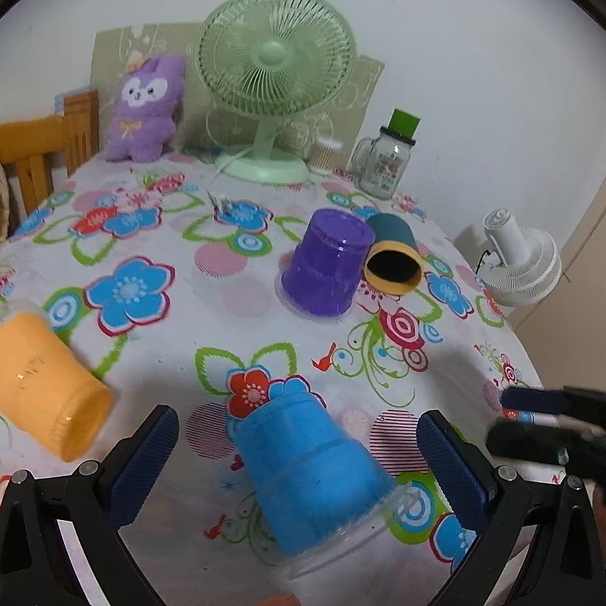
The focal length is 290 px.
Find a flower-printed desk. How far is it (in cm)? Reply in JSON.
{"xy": [209, 336], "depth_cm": 21.4}
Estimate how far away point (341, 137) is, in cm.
52.5
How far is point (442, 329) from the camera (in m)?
0.29
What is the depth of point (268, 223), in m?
0.34
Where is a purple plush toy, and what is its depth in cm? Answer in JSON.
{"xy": [143, 107], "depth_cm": 33.0}
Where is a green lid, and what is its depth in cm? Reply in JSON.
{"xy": [404, 123], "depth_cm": 39.9}
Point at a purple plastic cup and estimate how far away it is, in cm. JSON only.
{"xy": [325, 266], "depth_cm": 21.6}
